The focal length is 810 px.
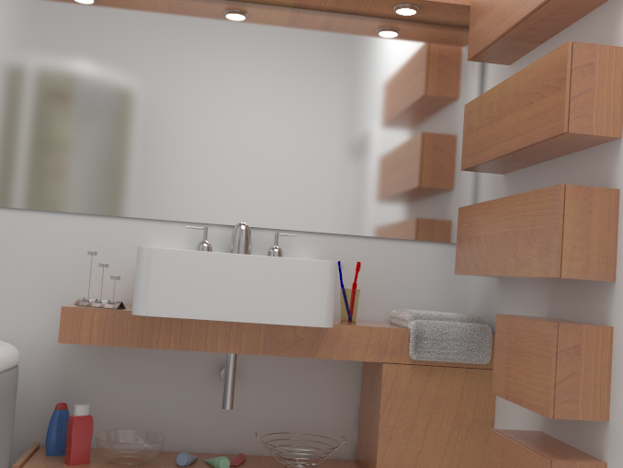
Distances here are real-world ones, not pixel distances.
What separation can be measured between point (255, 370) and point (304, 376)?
19 centimetres

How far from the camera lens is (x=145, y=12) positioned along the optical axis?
315 cm

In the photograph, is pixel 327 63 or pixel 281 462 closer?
pixel 281 462

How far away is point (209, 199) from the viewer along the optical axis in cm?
316

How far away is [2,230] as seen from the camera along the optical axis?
3057 mm

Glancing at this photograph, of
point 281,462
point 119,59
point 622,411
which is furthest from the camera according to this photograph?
point 119,59

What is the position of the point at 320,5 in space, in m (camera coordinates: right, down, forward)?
(0.03, -0.90, 3.18)

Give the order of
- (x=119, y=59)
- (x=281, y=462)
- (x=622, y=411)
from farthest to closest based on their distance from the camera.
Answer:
1. (x=119, y=59)
2. (x=281, y=462)
3. (x=622, y=411)

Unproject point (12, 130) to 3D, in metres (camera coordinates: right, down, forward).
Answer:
(-1.13, -0.39, 3.07)

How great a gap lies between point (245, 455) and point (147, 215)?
3.25ft

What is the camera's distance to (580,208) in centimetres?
213

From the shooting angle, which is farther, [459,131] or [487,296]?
[459,131]

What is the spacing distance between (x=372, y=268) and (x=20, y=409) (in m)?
1.43

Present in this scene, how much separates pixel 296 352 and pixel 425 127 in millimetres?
1087

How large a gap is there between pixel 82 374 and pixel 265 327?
2.55 feet

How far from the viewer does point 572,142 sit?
2278 mm

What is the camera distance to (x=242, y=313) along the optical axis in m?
2.62

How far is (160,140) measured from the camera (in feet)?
10.3

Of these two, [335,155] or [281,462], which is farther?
[335,155]

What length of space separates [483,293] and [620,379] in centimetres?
106

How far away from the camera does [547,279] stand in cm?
246

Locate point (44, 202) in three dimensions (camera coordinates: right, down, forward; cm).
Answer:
(-101, -12, 307)

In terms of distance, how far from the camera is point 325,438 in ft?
10.5
